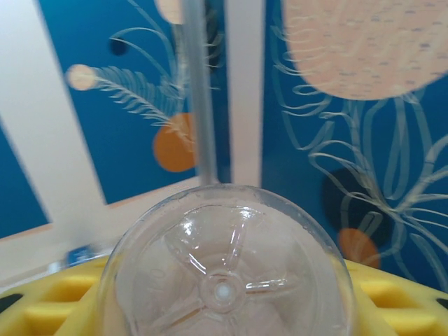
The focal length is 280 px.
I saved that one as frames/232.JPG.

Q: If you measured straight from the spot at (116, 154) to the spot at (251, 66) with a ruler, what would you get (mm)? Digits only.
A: 374
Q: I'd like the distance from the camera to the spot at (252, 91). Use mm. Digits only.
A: 474
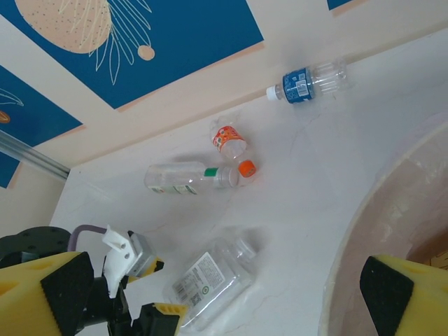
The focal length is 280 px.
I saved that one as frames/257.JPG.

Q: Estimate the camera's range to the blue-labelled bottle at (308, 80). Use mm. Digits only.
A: 527
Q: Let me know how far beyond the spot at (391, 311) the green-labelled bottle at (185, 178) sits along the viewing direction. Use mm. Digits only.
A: 488
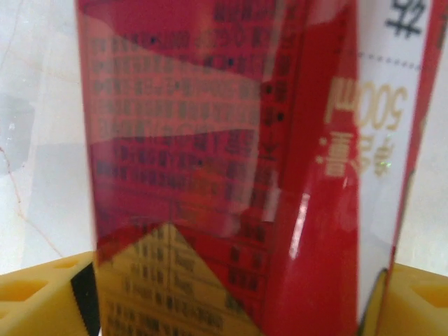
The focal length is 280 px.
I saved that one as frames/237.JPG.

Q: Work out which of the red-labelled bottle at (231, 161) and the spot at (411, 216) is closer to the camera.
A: red-labelled bottle at (231, 161)
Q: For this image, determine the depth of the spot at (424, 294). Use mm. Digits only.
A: 71
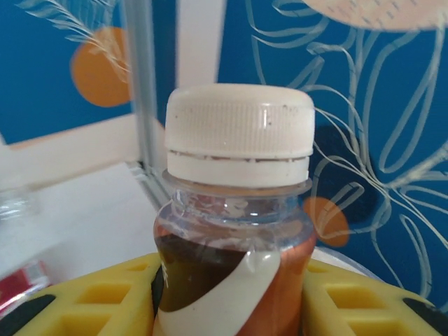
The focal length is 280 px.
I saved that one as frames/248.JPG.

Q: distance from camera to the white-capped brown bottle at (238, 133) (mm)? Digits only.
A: 59
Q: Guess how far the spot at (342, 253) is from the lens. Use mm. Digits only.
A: 298
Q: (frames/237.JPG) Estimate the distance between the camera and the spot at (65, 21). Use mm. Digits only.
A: 119
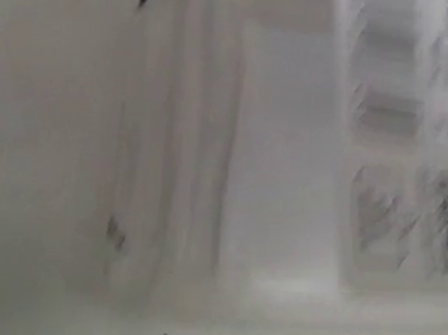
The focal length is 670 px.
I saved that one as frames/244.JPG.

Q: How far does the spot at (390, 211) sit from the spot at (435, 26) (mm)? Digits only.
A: 34
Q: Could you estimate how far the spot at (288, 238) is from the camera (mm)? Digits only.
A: 150
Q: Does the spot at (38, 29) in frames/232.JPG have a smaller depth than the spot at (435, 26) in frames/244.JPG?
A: no
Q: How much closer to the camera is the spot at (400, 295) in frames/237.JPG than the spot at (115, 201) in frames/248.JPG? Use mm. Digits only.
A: 541
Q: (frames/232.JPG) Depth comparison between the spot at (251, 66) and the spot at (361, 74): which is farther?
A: spot at (251, 66)
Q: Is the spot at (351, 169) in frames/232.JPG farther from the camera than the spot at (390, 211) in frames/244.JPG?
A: yes
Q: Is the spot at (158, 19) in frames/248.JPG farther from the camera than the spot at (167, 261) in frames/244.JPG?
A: yes
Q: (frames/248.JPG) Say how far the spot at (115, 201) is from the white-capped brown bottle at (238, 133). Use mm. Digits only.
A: 603
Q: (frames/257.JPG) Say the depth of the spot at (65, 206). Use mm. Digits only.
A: 842
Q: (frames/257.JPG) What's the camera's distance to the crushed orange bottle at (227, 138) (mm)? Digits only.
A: 551
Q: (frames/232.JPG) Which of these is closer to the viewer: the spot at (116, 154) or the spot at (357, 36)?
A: spot at (357, 36)
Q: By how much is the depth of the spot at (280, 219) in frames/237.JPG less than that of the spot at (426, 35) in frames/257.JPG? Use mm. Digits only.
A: 463
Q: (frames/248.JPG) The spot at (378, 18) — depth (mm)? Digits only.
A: 196
